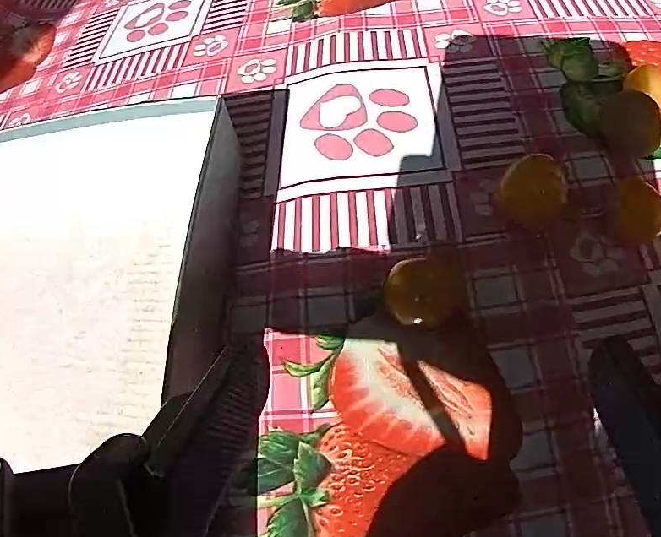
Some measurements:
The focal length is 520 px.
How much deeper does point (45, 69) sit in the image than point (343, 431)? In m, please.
Looks like 0.14 m.
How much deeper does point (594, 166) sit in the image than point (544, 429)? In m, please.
Looks like 0.04 m.
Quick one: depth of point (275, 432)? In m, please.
0.15 m from the camera.
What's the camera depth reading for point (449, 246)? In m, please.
Roughly 0.17 m.
